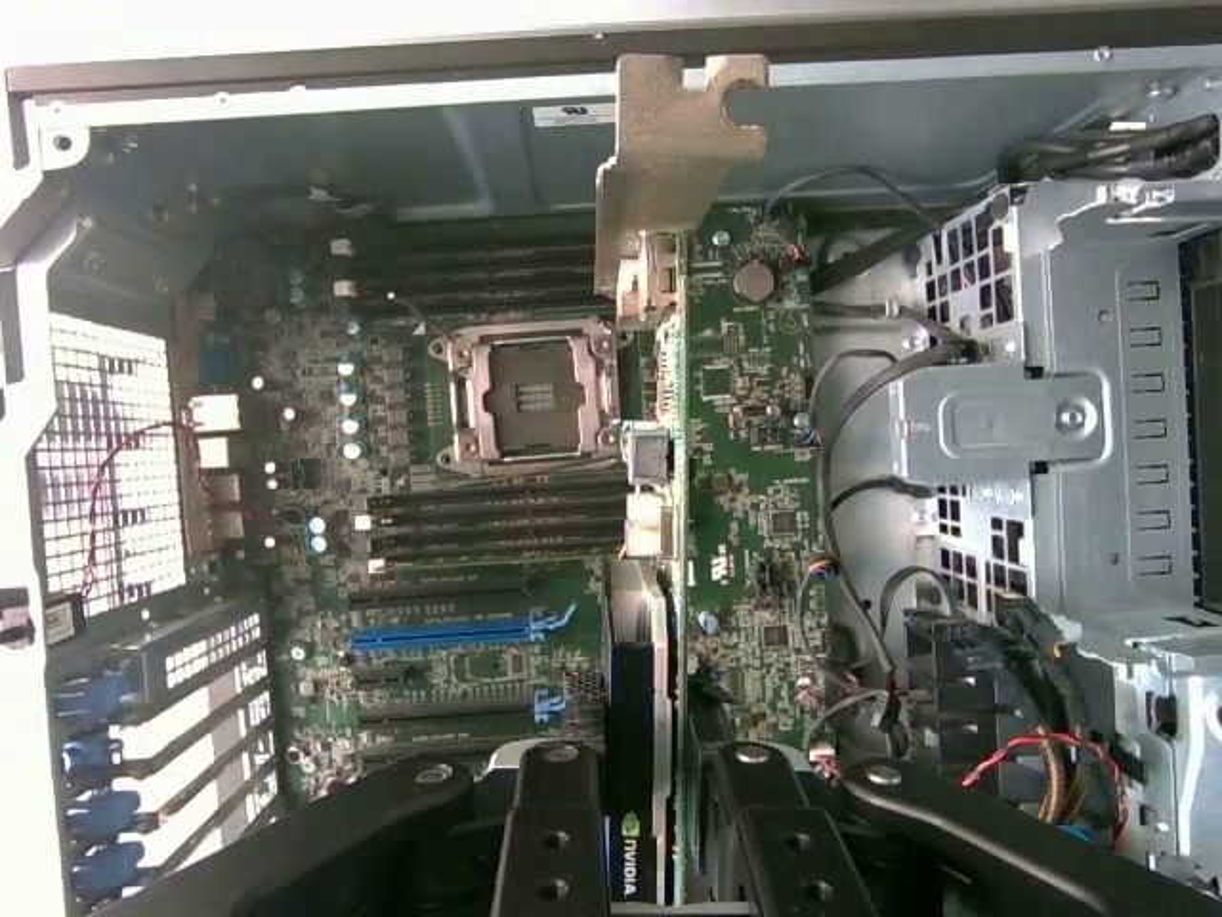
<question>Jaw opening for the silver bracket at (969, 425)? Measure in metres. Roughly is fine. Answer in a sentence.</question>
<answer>The silver bracket at (969, 425) is approximately 0.05 metres in width.</answer>
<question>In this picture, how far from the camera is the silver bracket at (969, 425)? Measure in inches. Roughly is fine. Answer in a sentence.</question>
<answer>The distance from the camera to the silver bracket at (969, 425) is 12 inches.</answer>
